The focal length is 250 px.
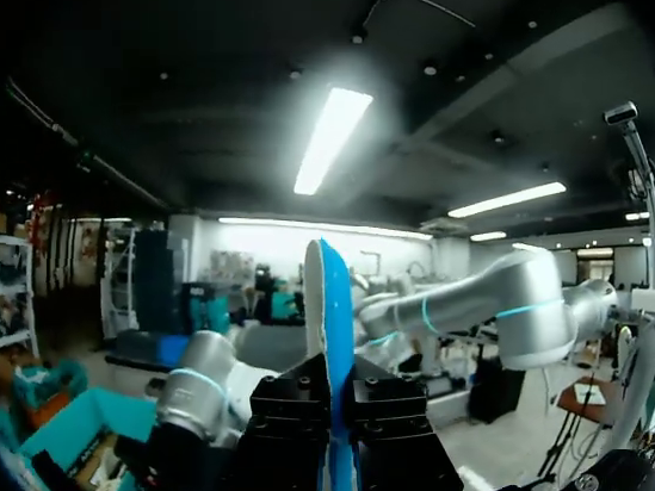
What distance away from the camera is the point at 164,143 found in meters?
2.783

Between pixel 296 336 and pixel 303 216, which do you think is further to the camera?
pixel 303 216

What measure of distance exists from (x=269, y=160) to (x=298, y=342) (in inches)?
102.42

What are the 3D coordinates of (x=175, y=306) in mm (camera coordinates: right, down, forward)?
(-1083, 413, 1525)

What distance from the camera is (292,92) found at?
2118mm

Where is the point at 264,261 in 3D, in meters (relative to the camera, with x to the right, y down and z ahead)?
(-1.225, 0.302, 4.792)

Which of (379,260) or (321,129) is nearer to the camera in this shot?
(321,129)

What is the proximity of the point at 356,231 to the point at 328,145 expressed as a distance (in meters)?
3.167

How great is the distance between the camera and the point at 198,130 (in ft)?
8.659

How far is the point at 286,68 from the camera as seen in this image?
1.811 meters

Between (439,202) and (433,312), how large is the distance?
4.386m

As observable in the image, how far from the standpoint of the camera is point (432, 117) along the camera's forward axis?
6.425 ft

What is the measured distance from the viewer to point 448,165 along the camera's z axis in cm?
305.3

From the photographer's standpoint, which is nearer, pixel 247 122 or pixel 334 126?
pixel 334 126

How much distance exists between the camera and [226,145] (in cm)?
303.4

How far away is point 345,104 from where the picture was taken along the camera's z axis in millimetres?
1583

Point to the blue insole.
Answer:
(337, 331)

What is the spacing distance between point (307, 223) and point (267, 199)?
0.900 m
